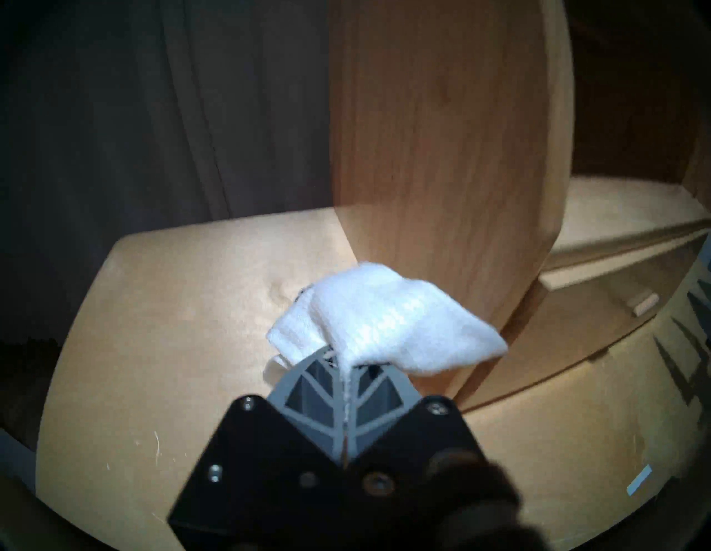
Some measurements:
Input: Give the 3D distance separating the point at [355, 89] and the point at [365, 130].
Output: 45 mm
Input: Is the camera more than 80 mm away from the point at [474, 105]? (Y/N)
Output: Y
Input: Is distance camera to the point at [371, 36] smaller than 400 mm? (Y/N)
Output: Y
